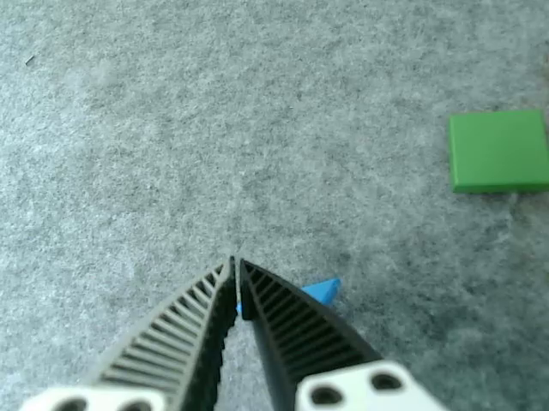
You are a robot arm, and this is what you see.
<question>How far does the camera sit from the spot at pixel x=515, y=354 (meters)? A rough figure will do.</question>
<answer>The spot at pixel x=515, y=354 sits about 0.14 meters away.</answer>
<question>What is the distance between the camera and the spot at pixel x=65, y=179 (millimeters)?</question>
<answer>That's 237 millimeters.</answer>
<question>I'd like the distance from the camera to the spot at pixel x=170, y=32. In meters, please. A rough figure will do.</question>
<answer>0.25 meters from the camera.</answer>
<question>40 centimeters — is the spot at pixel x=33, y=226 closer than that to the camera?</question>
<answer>Yes.</answer>
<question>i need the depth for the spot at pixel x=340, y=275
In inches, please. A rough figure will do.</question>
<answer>I'd say 7 inches.</answer>
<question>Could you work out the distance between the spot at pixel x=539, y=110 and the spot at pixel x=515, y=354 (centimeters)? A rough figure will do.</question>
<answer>It comes to 10 centimeters.</answer>
